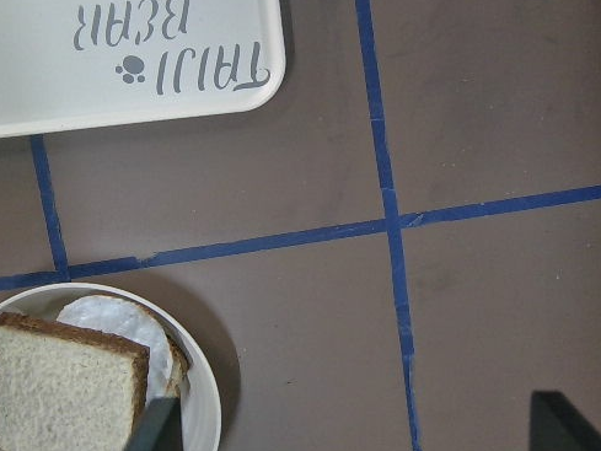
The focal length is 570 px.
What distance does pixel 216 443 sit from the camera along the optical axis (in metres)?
0.417

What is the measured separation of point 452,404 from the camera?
44.3 centimetres

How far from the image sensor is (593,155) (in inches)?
16.18

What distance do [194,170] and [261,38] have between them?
104 mm

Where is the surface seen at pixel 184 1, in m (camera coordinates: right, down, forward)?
(-0.080, -0.155, 0.391)

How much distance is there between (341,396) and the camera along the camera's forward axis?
441mm

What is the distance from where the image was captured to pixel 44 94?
1.313 feet

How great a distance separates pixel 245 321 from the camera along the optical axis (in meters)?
0.432

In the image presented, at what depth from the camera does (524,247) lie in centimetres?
42.2

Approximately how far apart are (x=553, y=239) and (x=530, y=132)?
0.082m

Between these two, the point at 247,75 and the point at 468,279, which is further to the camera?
the point at 468,279

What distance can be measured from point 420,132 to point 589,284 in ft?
0.565

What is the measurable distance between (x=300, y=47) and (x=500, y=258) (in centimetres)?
21.3

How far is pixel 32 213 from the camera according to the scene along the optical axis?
418mm

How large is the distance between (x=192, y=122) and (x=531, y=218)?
0.257 meters

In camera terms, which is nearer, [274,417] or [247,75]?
[247,75]

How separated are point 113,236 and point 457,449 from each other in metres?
0.308

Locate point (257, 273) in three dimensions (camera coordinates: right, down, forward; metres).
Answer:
(-0.032, 0.035, 0.425)

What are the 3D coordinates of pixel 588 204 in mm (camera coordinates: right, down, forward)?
(212, -15, 417)

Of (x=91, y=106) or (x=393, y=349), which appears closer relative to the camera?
(x=91, y=106)

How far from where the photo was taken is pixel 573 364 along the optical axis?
438 millimetres
